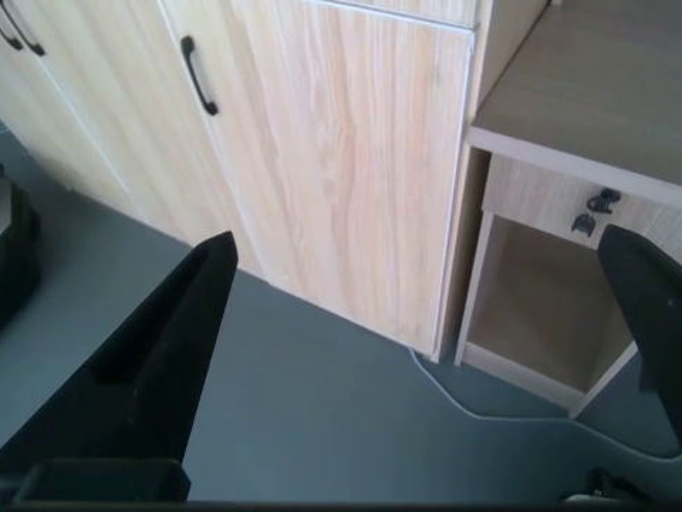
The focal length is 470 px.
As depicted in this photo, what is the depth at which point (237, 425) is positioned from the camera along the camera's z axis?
3.483 feet

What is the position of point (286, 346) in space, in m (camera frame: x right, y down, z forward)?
(-0.132, 0.224, 1.173)

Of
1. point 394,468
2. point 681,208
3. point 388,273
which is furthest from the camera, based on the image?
point 394,468

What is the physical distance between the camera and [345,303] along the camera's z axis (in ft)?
3.371

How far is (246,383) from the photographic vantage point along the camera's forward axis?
1123 mm

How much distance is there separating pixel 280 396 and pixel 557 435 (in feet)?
2.030

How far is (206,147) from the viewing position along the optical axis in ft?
2.817

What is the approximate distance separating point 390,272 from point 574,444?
22.22 inches

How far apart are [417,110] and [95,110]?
0.719m

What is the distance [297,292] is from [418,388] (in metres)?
0.357

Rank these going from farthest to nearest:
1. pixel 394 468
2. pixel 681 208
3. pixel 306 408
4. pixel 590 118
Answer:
1. pixel 306 408
2. pixel 394 468
3. pixel 590 118
4. pixel 681 208

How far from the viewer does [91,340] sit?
1.226 m

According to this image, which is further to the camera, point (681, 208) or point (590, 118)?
point (590, 118)

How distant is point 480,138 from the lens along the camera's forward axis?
0.545 meters

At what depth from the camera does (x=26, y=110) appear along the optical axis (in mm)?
1168

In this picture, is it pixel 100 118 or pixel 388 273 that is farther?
pixel 100 118

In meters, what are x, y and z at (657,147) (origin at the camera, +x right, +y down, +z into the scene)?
(0.347, -0.119, 0.496)

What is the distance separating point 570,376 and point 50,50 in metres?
1.173

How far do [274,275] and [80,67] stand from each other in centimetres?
54.5

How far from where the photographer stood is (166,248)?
140.3cm

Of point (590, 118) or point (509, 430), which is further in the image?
point (509, 430)

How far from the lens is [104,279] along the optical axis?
1.350m

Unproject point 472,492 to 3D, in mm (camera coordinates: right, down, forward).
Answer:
(266, 479, 928)
